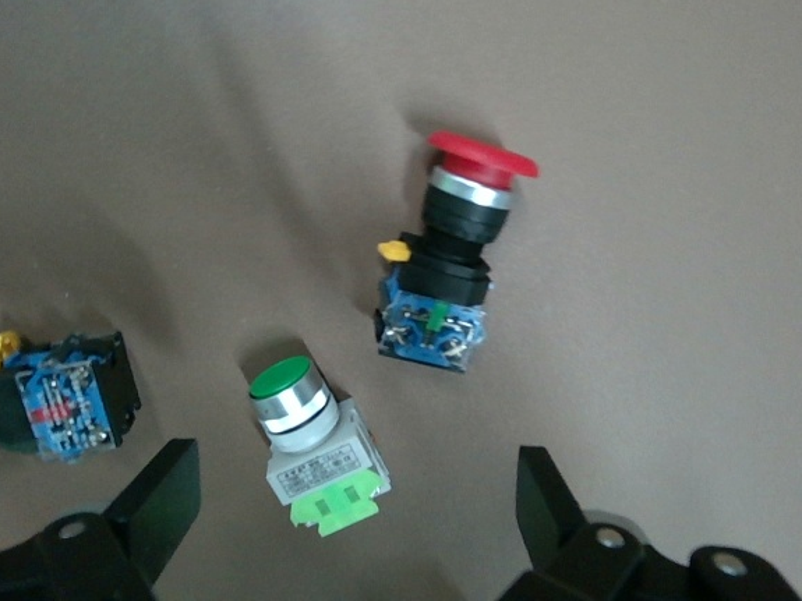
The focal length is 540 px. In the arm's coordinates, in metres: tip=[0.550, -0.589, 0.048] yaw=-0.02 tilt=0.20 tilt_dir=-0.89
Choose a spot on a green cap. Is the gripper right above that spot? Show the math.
Green cap: pixel (292, 370)
Where the gripper would land: (353, 423)
Offset right in the picture: about -0.020 m
Offset up in the picture: about 0.020 m
Picture right, in the arm's axes = (cos(yaw), sin(yaw)) = (cos(-0.02), sin(-0.02)) = (1.000, -0.020)
Picture up, in the arm's axes = (-sin(yaw), cos(yaw)) = (0.020, 1.000)
Move = offset right * picture right + offset up * picture up = -0.020 * (1.000, -0.020) + 0.020 * (0.020, 1.000) = (-0.020, 0.020) m
Target = tip + move = (0.550, -0.589) + (-0.020, 0.020) = (0.530, -0.569) m
Length of the move = sqrt((-0.020)^2 + 0.020^2) = 0.028 m
Lined up (within 0.02 m)? 0.028 >= 0.02, so no
